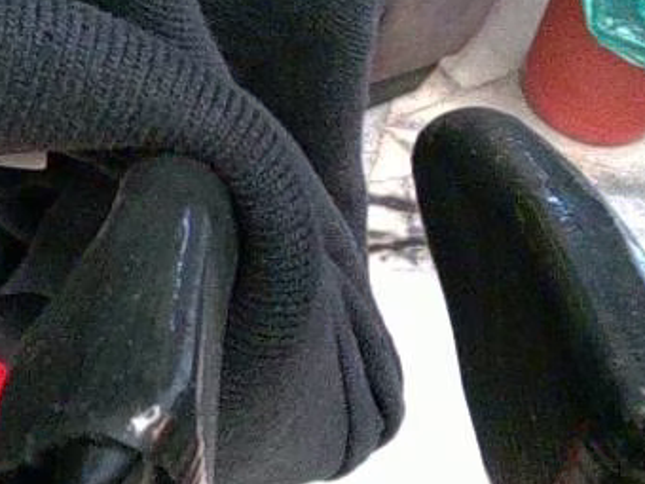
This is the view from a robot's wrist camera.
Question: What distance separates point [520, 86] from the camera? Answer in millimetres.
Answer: 1065mm

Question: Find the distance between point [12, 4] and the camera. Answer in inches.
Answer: 3in

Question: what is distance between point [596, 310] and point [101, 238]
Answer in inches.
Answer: 2in

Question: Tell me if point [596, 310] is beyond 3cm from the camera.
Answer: yes

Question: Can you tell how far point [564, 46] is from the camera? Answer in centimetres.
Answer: 94cm

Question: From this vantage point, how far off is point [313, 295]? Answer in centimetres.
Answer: 11cm

